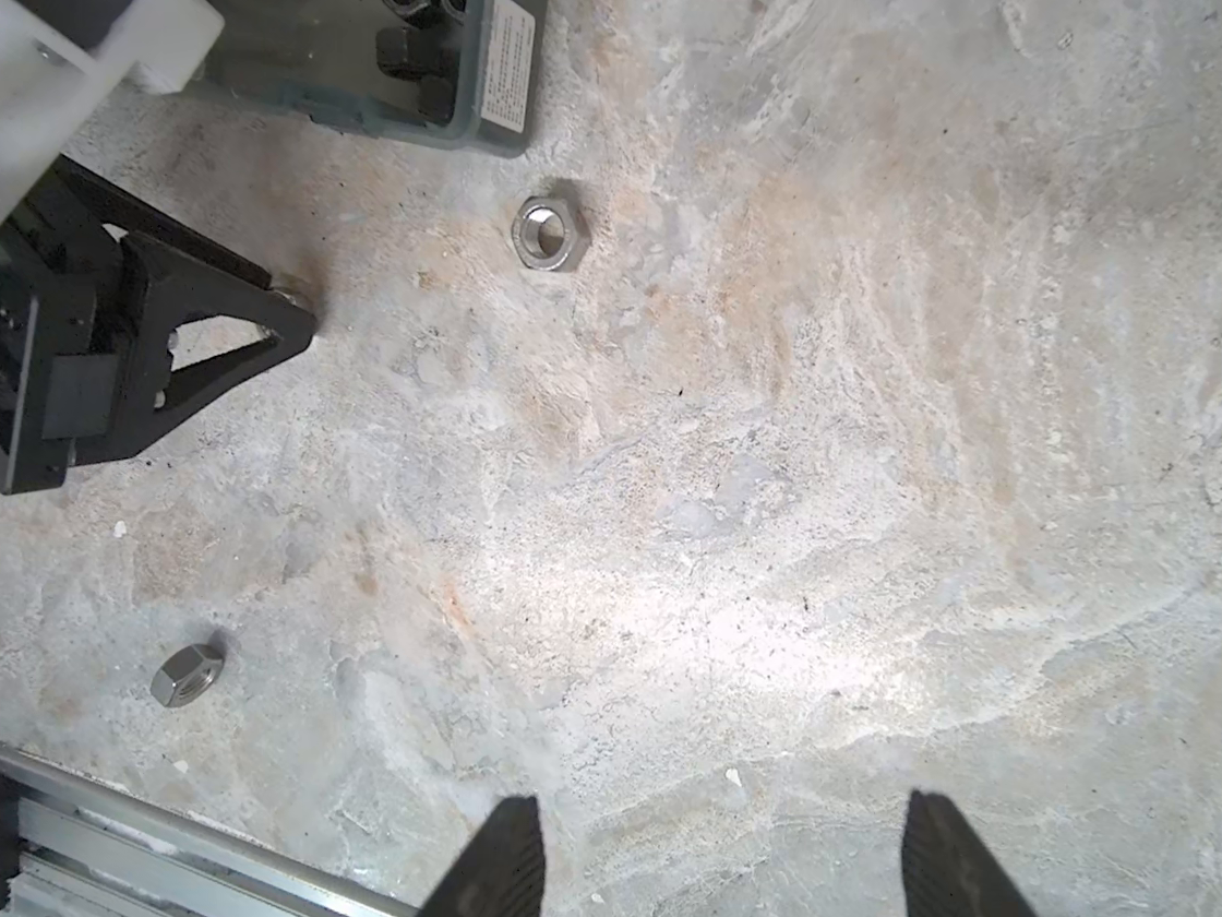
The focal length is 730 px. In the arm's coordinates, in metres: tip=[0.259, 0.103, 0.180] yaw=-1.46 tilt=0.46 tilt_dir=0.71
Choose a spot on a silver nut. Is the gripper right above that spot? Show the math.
Silver nut: at (192, 666)
Going straight down, the gripper lands at: (841, 529)
Gap right in the picture ≈ -0.281 m
Gap up in the picture ≈ -0.068 m
Picture right, in the arm's axes = (cos(yaw), sin(yaw)) = (cos(-1.46), sin(-1.46)) = (0.111, -0.994)
Picture up, in the arm's axes = (-sin(yaw), cos(yaw)) = (0.994, 0.111)
Move = gap right × picture right + gap up × picture up = -0.281 × (0.111, -0.994) + (-0.068) × (0.994, 0.111) = (-0.099, 0.272) m
Target = tip + move = (0.259, 0.103) + (-0.099, 0.272) = (0.160, 0.375) m
Distance to move = √((-0.099)² + 0.272²) = 0.289 m
Lined up (within 0.02 m)? 0.289 ≥ 0.02, so no
